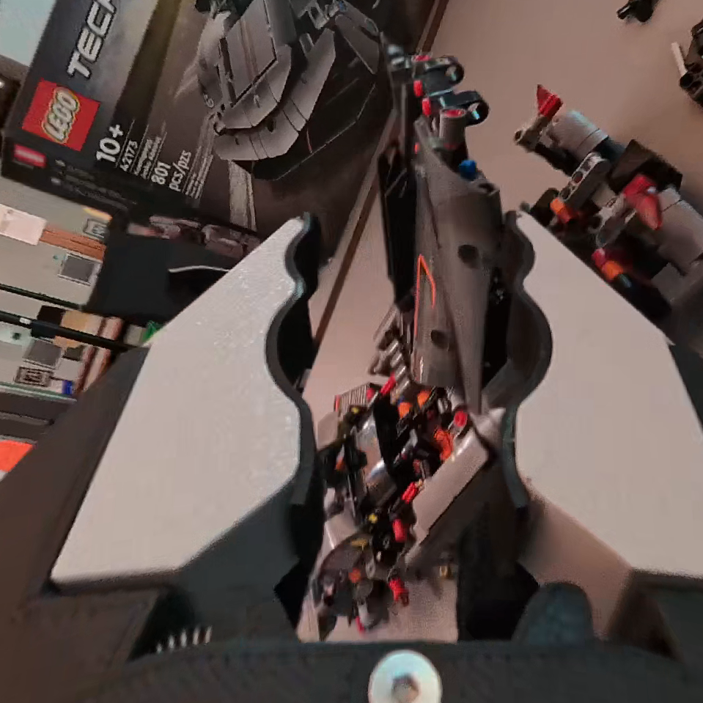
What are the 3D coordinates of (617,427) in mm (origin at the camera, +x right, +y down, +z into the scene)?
(36, 9, 77)

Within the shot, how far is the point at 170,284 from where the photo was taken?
46.97 inches

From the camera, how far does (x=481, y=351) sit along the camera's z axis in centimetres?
18.5

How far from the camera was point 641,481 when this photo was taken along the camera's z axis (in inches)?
2.77

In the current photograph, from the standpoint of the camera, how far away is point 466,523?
0.767ft

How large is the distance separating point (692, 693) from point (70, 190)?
1.717 feet

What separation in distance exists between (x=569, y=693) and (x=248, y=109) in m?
0.486

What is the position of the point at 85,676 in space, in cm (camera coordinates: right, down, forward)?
(-2.3, 2.9, 6.0)

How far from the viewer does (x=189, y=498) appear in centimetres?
7.4

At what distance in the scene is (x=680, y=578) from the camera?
0.202ft

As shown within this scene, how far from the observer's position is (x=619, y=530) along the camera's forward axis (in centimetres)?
6.6

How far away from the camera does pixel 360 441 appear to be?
0.306 metres

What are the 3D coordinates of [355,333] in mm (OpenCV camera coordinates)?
(6, -17, 445)

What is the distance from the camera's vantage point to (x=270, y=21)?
1.485ft
